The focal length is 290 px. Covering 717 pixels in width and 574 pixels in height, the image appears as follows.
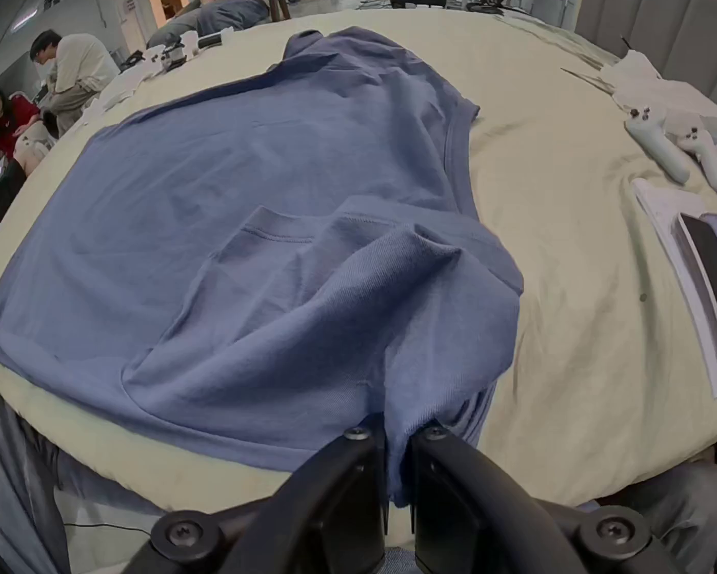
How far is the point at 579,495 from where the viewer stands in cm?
9.8

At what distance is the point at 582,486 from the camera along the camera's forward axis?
0.327ft

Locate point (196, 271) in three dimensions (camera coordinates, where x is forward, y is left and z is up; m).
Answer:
(0.186, 0.113, 0.011)

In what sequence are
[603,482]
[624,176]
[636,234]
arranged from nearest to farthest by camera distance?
[603,482], [636,234], [624,176]

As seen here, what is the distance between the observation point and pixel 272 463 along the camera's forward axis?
0.438ft

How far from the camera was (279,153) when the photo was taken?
0.779ft

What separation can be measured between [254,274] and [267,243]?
0.02m

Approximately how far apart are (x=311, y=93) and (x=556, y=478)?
416 mm

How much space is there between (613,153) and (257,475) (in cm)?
41.2

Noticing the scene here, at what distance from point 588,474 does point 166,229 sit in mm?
340

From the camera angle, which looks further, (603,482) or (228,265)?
(228,265)

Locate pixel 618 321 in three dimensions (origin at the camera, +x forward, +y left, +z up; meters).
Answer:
(0.131, -0.161, -0.022)

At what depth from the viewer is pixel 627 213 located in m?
0.17

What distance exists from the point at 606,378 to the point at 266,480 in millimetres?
198

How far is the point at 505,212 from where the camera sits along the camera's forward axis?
180 millimetres

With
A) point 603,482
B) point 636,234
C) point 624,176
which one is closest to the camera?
point 603,482

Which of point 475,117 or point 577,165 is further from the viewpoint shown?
point 475,117

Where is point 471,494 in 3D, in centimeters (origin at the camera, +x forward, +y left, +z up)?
(5.5, -2.5, -5.0)

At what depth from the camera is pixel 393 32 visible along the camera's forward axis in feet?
1.43

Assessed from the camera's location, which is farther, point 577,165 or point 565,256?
point 577,165

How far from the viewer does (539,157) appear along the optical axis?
20.5cm

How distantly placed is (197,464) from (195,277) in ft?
0.39

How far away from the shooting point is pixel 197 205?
220 millimetres
